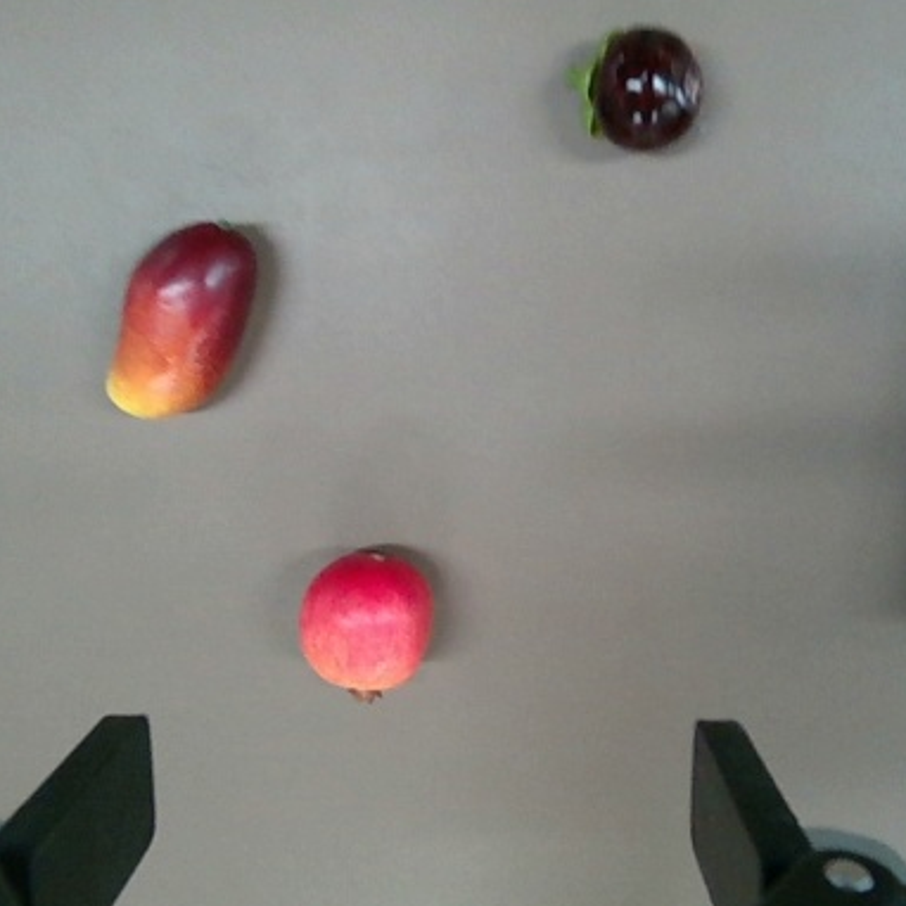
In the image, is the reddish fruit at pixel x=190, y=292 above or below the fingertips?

above

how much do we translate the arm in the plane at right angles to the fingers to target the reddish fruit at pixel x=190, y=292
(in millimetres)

left by 144 millimetres; up by 101 millimetres

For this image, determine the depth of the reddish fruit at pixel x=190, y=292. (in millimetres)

489 millimetres

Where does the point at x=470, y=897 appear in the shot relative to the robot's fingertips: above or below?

below

